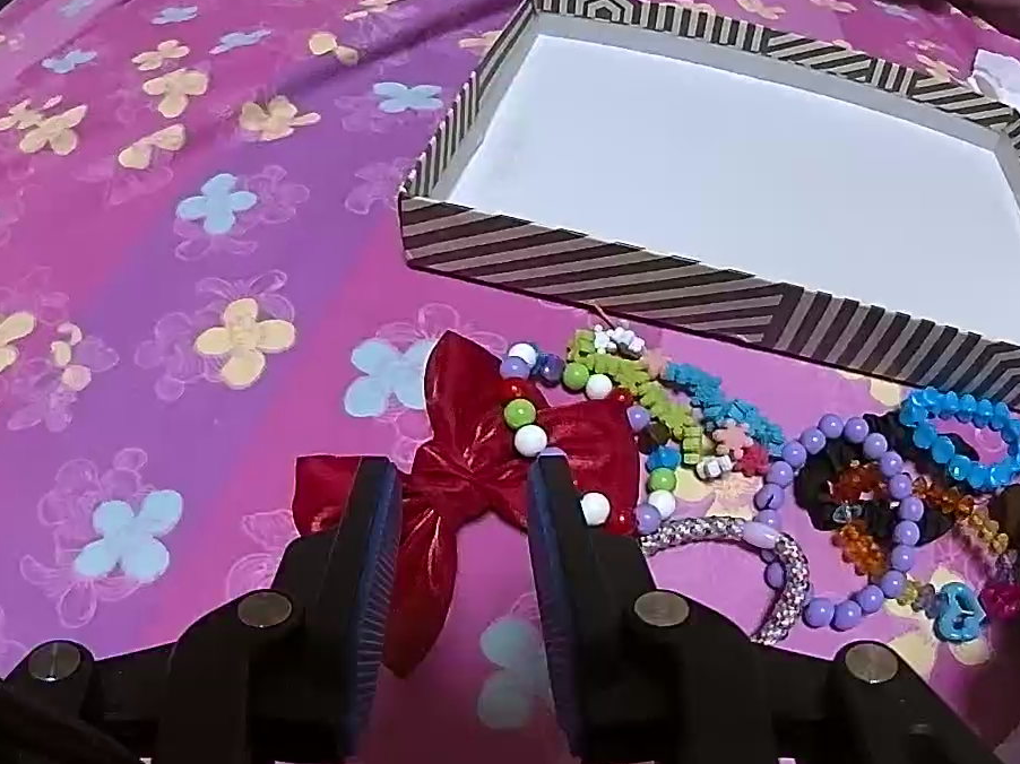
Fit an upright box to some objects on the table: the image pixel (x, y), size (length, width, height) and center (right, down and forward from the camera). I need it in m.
purple bead bracelet: [900, 476], [0.066, 0.058, 0.018], [0.112, 0.047, 0.211] m

